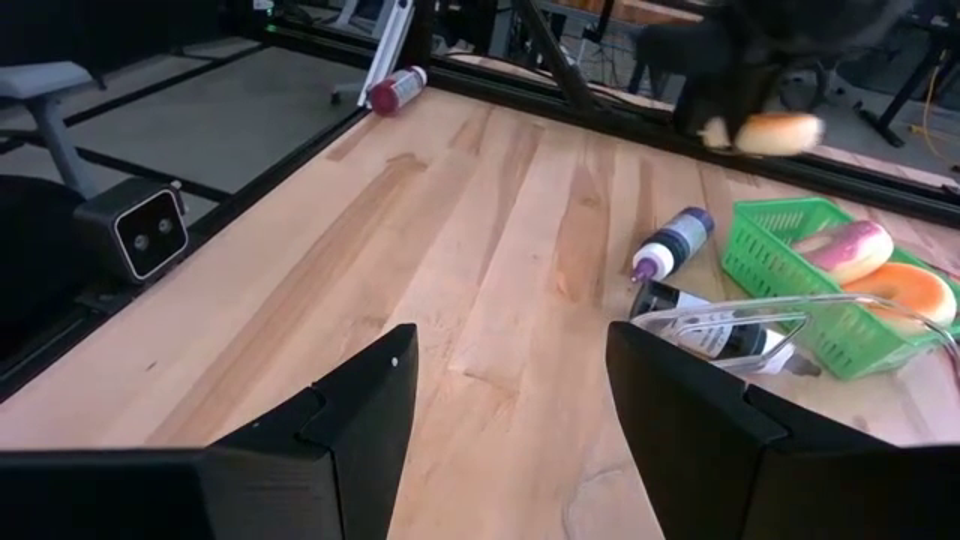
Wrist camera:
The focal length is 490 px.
Order the green basket and the small bottle at <398, 89> by distance to the camera: which is closest?
The green basket.

Tell me how long the doughnut at <848, 249> is, end to end. [inches] A rough figure will do. Don't use digits.
Two inches.

How far back from the lens is the doughnut at <848, 249>? [inches] A rough figure will do. Don't use digits.
Thirteen inches.

